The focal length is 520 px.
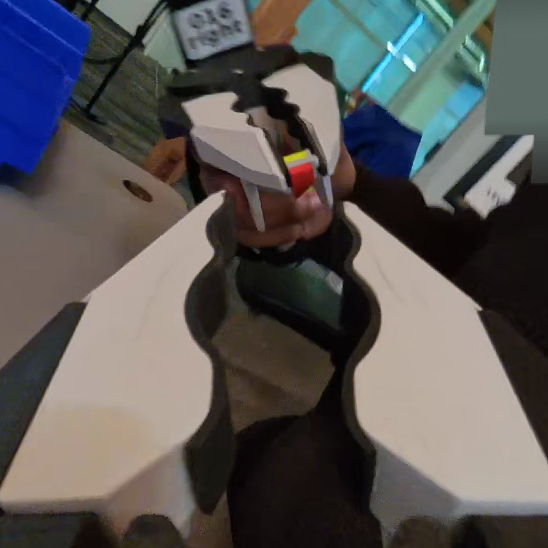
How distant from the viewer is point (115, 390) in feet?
0.260

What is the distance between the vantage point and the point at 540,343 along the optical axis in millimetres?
214

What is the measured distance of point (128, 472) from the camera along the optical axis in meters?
0.068

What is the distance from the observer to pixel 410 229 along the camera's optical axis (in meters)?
0.380

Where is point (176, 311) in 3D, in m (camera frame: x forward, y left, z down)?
(0.094, 0.017, 0.006)

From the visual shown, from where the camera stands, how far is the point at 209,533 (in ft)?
0.825

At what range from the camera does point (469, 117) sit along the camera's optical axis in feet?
9.907

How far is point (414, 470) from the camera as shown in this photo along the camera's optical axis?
0.221 ft

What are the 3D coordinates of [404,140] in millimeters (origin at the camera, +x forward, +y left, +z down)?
(2207, -564, -581)

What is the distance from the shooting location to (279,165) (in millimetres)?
184

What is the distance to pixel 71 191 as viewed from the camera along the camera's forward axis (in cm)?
43.8
